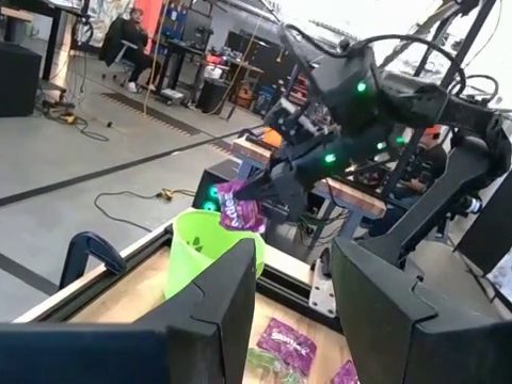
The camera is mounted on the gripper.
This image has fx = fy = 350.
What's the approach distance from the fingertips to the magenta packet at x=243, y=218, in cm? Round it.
34 cm.
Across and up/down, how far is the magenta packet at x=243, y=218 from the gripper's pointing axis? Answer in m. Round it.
0.04 m to the left, then 0.14 m down.
